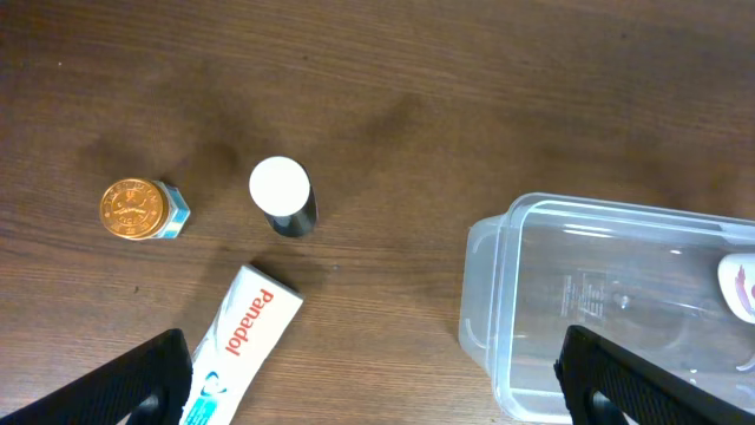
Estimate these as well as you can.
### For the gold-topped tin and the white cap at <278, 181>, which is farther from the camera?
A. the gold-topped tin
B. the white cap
A. the gold-topped tin

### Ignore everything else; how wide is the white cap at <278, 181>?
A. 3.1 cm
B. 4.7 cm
A. 3.1 cm

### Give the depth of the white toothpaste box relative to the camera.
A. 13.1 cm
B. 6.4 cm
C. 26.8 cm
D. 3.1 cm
C. 26.8 cm

